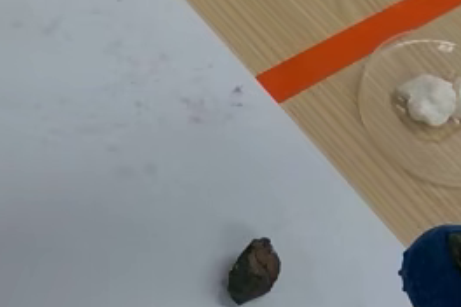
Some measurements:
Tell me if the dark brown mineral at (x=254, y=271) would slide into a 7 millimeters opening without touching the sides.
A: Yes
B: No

B

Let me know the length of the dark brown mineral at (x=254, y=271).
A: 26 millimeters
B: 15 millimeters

A

